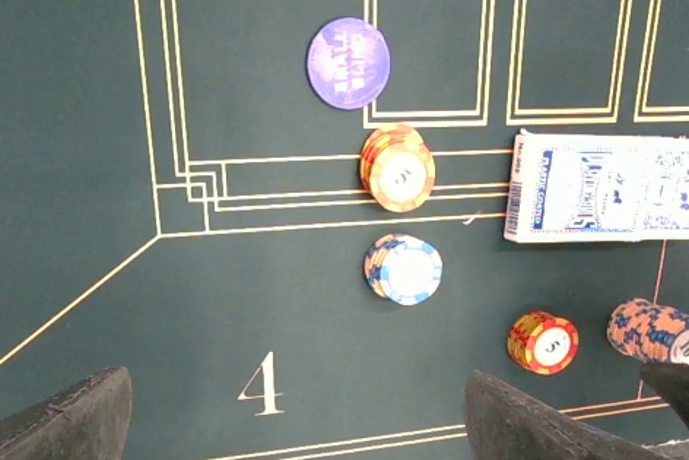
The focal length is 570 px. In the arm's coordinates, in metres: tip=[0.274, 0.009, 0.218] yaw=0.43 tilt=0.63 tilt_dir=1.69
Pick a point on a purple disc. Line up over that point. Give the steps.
Purple disc: pixel (348, 54)
Where the gripper would land: (222, 252)
Error right in the image ≈ 0.072 m
Error up in the image ≈ 0.111 m
Image right, in the arm's axes = (cos(yaw), sin(yaw)) = (cos(0.43), sin(0.43)) = (0.909, 0.417)
Image up, in the arm's axes = (-sin(yaw), cos(yaw)) = (-0.417, 0.909)
Move = error right × image right + error up × image up = 0.072 × (0.909, 0.417) + 0.111 × (-0.417, 0.909) = (0.019, 0.131) m
New position = tip + move = (0.274, 0.009) + (0.019, 0.131) = (0.293, 0.140) m
Distance to move = √(0.019² + 0.131²) = 0.132 m
Lined up to begin with (within 0.02 m)? 0.132 ≥ 0.02, so no
